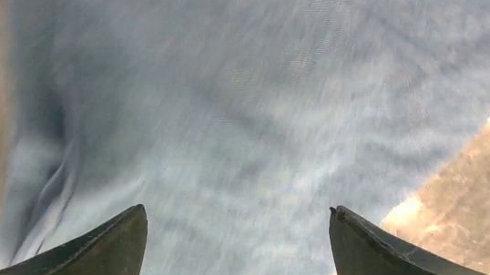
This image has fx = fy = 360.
What's the approach-axis offset to the blue cloth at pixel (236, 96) from the fingertips? Answer in a sentence.
The along-axis distance from the fingertips to the blue cloth works out to 5.7 cm.
gripper axis vs the blue cloth: inside 0.93 cm?
no
